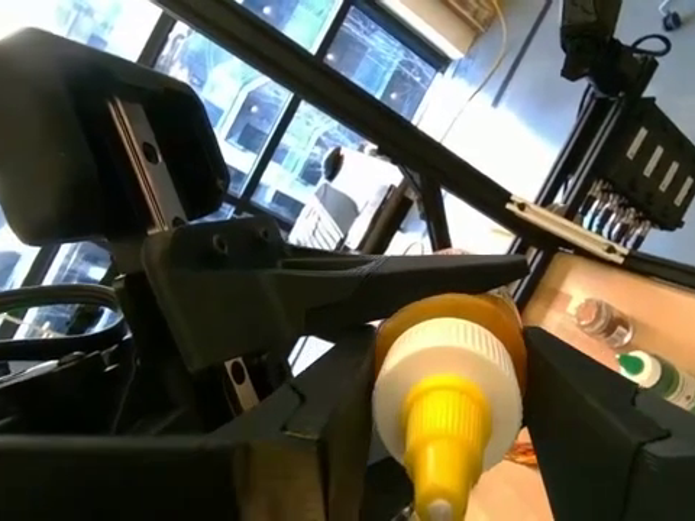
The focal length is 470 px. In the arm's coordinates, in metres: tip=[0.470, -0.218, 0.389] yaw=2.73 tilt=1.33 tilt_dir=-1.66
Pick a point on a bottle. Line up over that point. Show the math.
Bottle: pixel (647, 369)
Going straight down, the gripper lands at: (445, 346)
Error right in the picture ≈ -0.065 m (measured in the arm's xy plane; from this camera angle, the point appears right of the landing spot)
Error up in the picture ≈ 0.153 m (measured in the arm's xy plane; from this camera angle, the point appears below the landing spot)
Picture right, in the arm's axes = (cos(yaw), sin(yaw)) = (cos(2.73), sin(2.73)) = (-0.916, 0.400)
Picture up, in the arm's axes = (-sin(yaw), cos(yaw)) = (-0.400, -0.916)
Move = error right * picture right + error up * picture up = -0.065 * (-0.916, 0.400) + 0.153 * (-0.400, -0.916) = (-0.002, -0.166) m
Goal = tip + move = (0.470, -0.218) + (-0.002, -0.166) = (0.468, -0.384) m
Distance to move = sqrt((-0.002)^2 + (-0.166)^2) = 0.166 m
Lined up before the move (within 0.02 m)? 0.166 >= 0.02, so no
